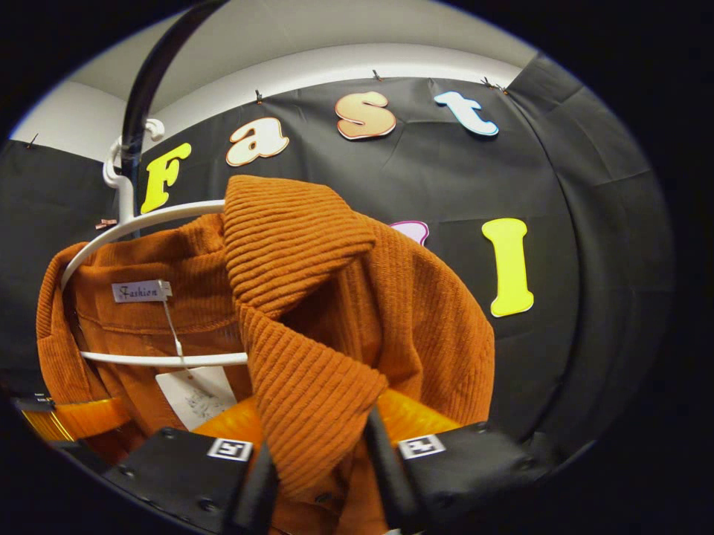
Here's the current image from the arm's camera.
I'm wondering how far pixel x=177, y=189 is from pixel x=472, y=243.
a. 211cm
b. 457cm
c. 97cm
d. 991cm
Answer: c. 97cm
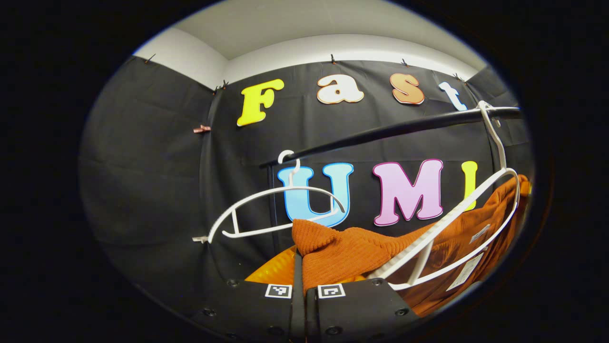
I'm wondering how far the rust-orange ribbed knit garment at pixel x=348, y=250 is from the black round hanging rail at pixel x=380, y=131.
a. 53cm
b. 17cm
c. 36cm
d. 25cm
Answer: b. 17cm
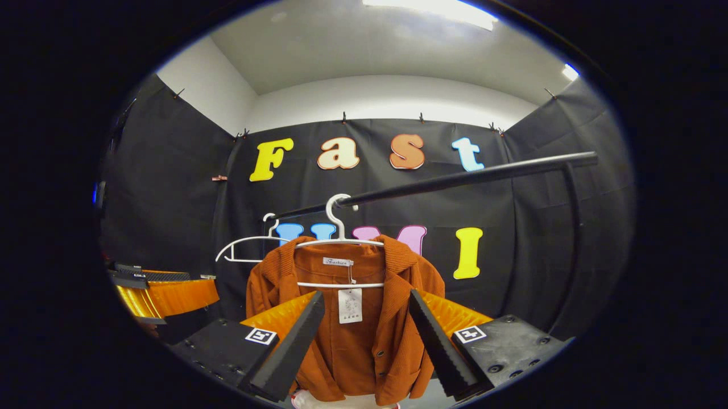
I'm wondering how far the jacket at pixel x=352, y=318 is from pixel x=228, y=201.
a. 56cm
b. 188cm
c. 103cm
d. 345cm
Answer: c. 103cm
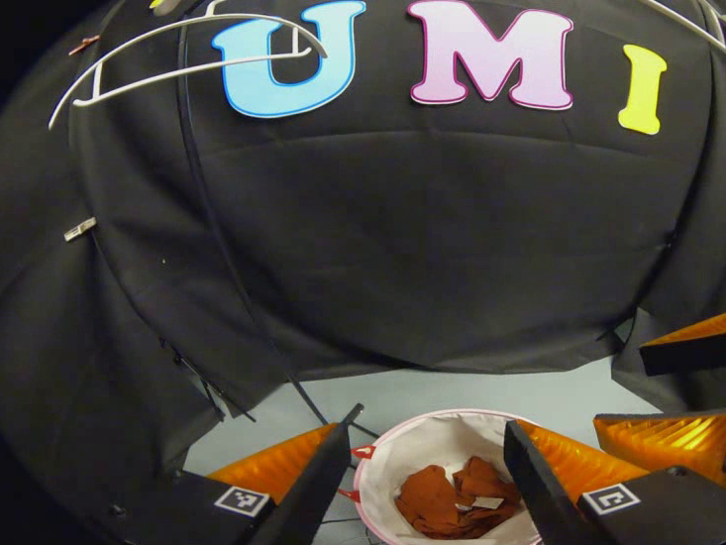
I'm wondering how far pixel x=562, y=376 is from pixel x=542, y=148.
a. 123cm
b. 86cm
c. 61cm
Answer: b. 86cm
